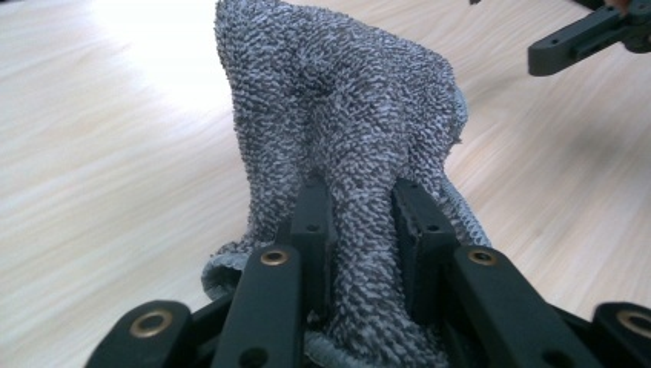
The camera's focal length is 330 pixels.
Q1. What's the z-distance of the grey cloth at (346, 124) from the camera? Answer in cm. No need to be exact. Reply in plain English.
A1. The camera is separated from the grey cloth at (346, 124) by 10 centimeters.

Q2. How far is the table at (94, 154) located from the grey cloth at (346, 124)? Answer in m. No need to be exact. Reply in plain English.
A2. The direct distance between the table at (94, 154) and the grey cloth at (346, 124) works out to 0.21 meters.

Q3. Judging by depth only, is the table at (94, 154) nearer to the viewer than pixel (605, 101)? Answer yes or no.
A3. yes

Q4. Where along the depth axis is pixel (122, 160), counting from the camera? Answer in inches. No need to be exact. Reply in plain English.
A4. The camera is separated from pixel (122, 160) by 9 inches.

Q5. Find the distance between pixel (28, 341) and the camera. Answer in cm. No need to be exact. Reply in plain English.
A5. The distance from the camera to pixel (28, 341) is 16 centimeters.

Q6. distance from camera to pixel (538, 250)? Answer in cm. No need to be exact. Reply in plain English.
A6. In this image, the depth of pixel (538, 250) is roughly 23 centimeters.

